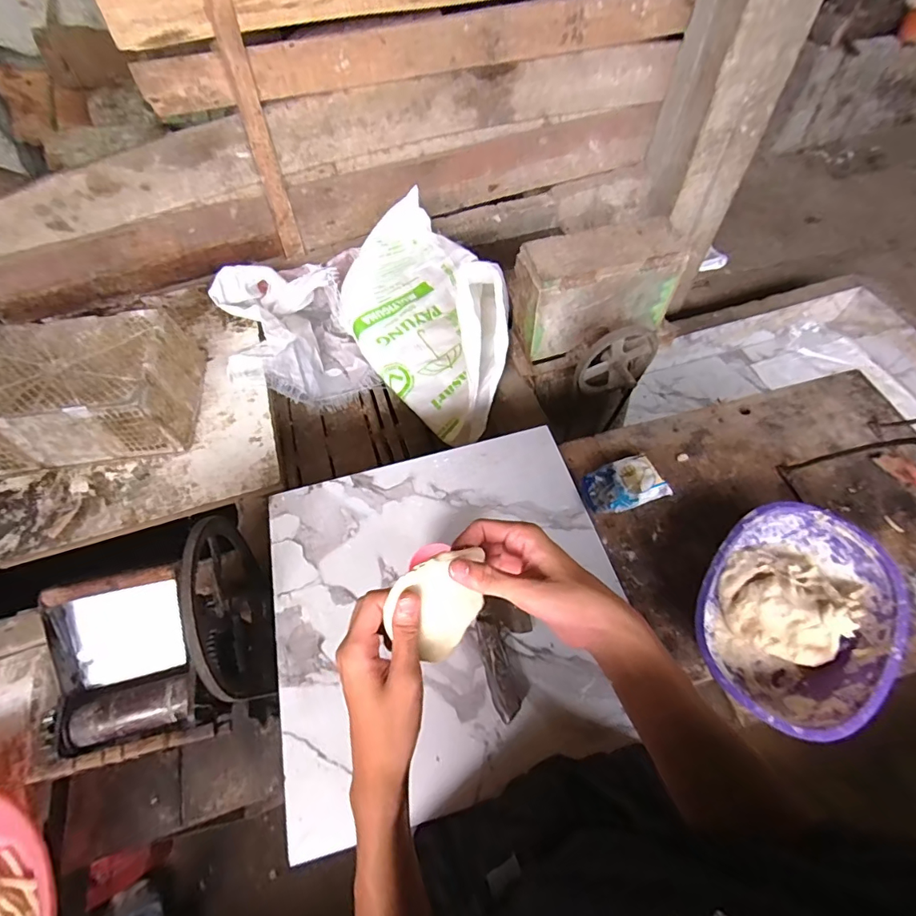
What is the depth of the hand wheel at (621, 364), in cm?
110.7
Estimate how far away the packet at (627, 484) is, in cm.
77.2
